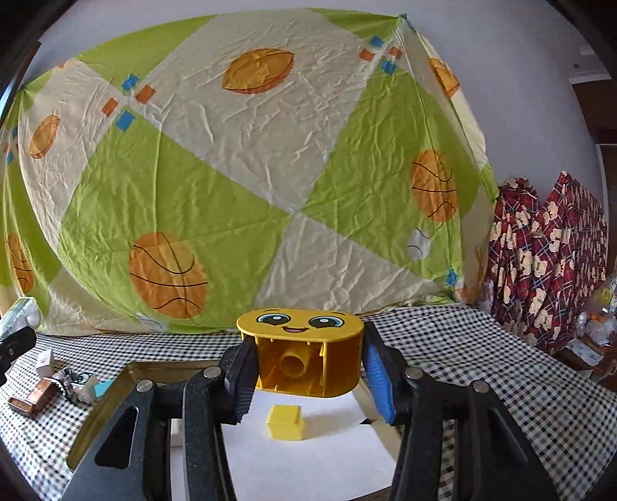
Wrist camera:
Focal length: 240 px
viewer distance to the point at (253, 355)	3.7 inches
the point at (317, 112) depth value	14.7 inches
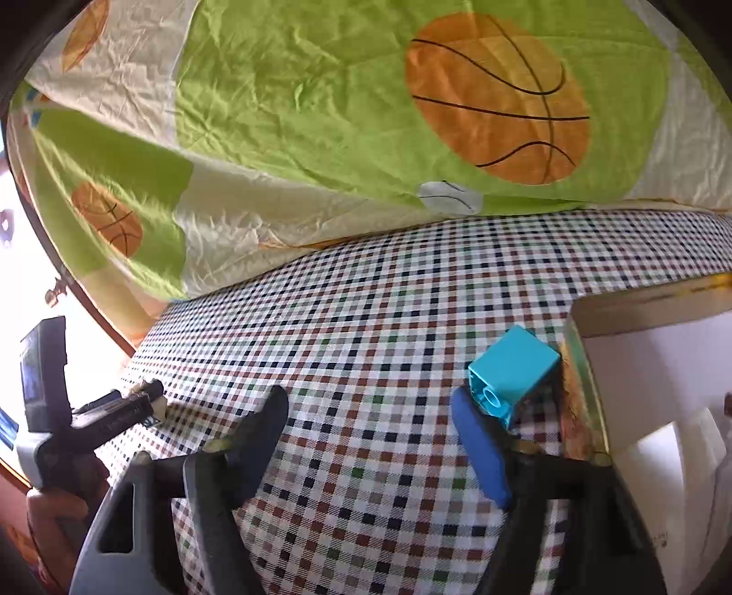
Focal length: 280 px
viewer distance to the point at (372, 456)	5.7 inches
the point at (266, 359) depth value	9.2 inches
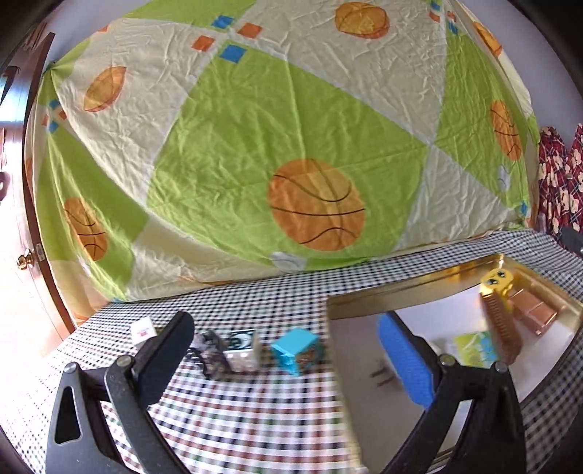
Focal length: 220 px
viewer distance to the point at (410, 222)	14.3 inches
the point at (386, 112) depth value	12.0 inches
